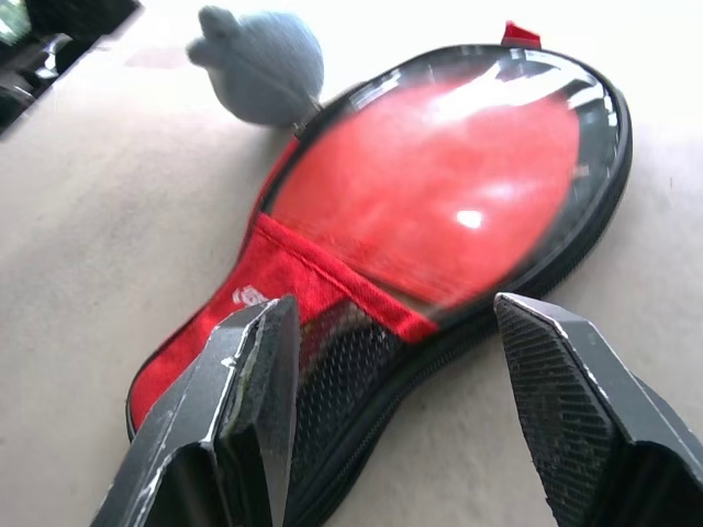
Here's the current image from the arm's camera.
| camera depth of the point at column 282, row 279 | 20.6 centimeters |
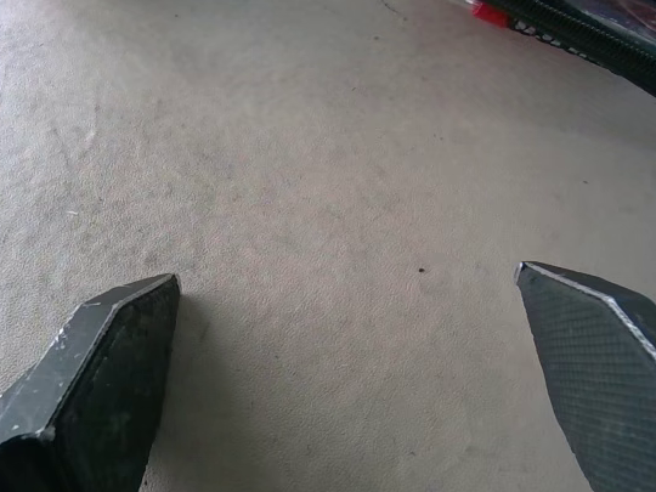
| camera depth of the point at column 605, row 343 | 7.4 centimeters |
